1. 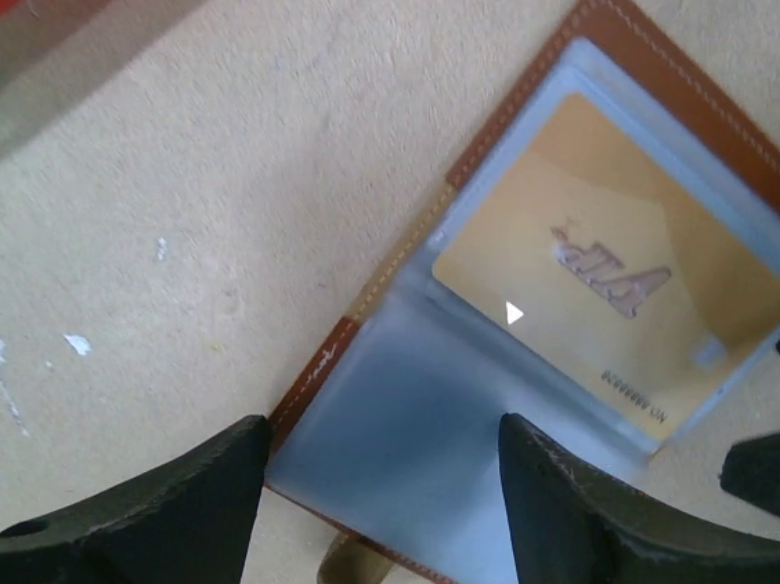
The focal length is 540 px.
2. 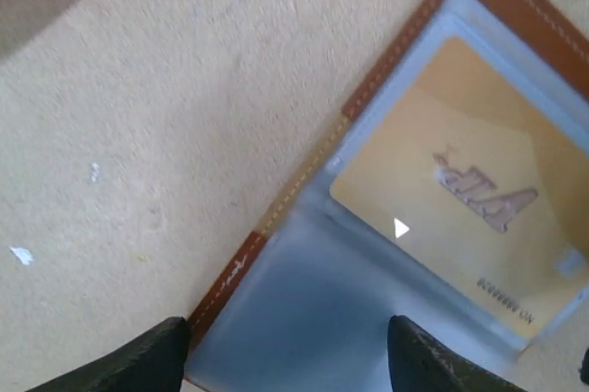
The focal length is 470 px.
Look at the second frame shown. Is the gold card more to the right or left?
right
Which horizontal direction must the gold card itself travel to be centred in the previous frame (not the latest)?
left
